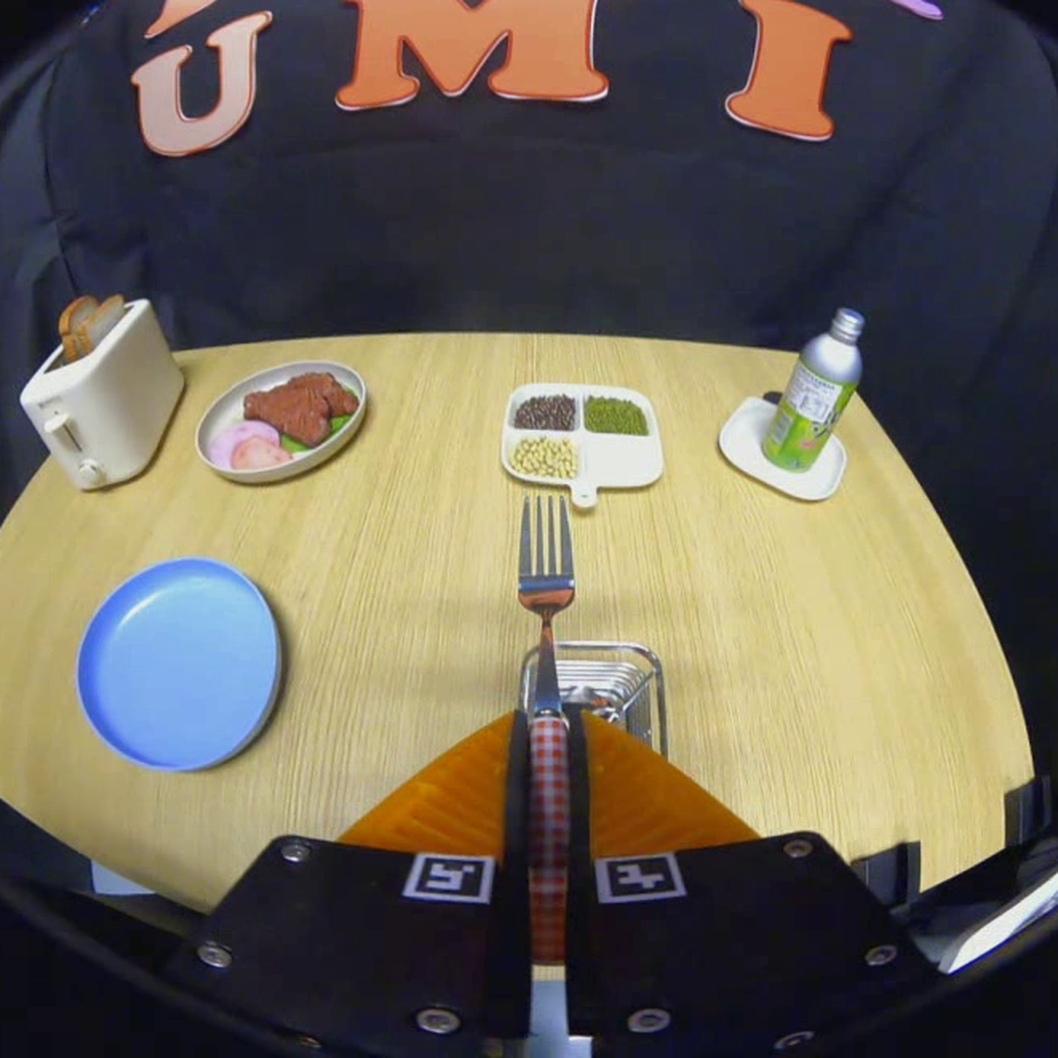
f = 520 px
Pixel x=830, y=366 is 6 inches above the table.
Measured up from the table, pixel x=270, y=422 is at 1 inch.
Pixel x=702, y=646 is 0 inches above the table.
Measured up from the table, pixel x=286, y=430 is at 1 inch.
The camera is 14 inches above the table.
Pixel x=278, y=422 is 1 inch above the table.
